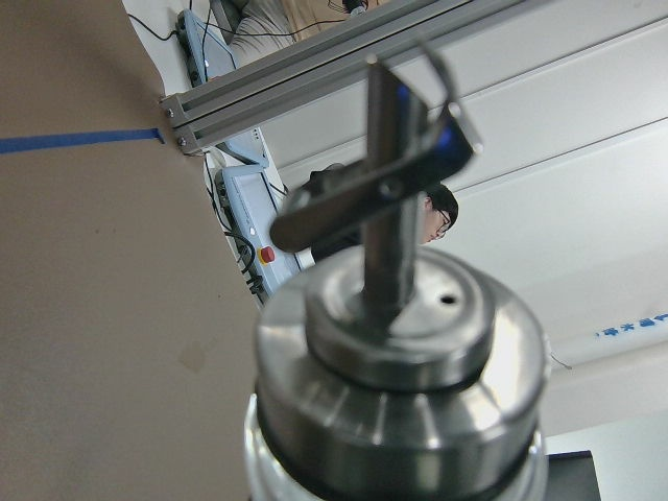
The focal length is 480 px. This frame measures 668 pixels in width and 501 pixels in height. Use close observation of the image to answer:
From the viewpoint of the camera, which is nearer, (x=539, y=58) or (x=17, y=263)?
(x=17, y=263)

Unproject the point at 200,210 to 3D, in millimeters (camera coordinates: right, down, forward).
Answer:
(-155, -45, 557)

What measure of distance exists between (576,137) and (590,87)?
23.5cm

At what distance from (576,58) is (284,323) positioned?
2561 millimetres

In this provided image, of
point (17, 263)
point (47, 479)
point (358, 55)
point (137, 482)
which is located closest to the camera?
point (47, 479)

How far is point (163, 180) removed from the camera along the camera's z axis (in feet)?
1.632

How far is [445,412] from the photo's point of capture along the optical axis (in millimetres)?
133

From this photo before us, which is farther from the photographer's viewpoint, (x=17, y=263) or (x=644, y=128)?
(x=644, y=128)

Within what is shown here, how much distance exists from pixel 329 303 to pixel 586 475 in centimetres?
75.5

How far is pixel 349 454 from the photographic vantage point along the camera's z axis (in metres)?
0.131

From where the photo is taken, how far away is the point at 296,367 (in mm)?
146

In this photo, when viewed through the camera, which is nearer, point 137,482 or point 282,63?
point 137,482

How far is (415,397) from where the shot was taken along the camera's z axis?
0.444ft

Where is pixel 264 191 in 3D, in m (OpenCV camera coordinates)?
(-0.152, -0.124, 1.039)

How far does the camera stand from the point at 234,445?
464 millimetres

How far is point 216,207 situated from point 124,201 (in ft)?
1.363

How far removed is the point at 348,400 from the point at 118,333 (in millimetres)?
285

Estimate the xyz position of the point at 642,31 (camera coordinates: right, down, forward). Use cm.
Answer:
(140.5, -99.3, 219.4)

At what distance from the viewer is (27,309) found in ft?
0.971

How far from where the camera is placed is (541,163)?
7.868ft

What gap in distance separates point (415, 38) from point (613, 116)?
2260 mm

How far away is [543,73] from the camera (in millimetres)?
2291

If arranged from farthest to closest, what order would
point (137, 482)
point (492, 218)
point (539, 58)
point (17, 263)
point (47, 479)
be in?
point (492, 218) → point (539, 58) → point (137, 482) → point (17, 263) → point (47, 479)
